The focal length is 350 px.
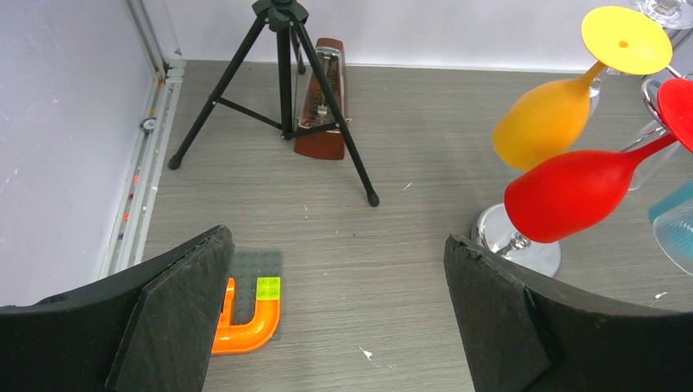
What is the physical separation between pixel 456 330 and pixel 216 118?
1.843 ft

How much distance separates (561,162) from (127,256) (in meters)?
0.59

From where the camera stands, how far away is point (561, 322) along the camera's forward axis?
0.231 ft

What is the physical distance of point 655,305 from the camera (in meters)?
0.56

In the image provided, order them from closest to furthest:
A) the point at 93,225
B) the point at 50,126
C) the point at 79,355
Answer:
the point at 79,355
the point at 50,126
the point at 93,225

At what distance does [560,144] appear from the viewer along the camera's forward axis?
1.335 ft

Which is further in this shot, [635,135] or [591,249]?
[635,135]

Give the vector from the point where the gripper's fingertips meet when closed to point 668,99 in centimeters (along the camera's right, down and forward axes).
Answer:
(23.8, -8.9, 10.5)

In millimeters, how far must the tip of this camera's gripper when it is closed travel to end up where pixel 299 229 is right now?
430

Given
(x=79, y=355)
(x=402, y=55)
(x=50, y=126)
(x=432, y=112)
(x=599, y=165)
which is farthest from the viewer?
(x=402, y=55)

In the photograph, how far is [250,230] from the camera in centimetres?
56.2

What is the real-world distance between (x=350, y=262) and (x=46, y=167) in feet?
1.38

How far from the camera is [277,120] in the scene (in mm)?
693

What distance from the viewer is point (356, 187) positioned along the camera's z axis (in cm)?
62.7

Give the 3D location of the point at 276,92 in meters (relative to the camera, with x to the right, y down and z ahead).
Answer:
(-0.145, -0.216, 0.733)

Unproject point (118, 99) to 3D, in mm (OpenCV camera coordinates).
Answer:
(-399, -171, 613)

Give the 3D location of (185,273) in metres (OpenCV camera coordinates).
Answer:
(-0.048, 0.023, 0.104)

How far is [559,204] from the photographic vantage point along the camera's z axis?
0.34 metres

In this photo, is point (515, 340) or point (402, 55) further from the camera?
point (402, 55)

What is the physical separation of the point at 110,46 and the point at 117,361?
0.68 m

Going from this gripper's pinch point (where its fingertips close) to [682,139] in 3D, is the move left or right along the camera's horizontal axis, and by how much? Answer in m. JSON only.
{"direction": "right", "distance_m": 0.234}

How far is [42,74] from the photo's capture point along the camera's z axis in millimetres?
428

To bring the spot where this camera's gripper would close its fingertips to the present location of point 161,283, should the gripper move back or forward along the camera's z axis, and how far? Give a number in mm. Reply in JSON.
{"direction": "back", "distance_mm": 59}

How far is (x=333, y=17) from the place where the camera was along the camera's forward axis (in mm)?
729

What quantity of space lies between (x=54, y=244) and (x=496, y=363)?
0.55 metres

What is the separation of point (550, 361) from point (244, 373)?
46.2cm
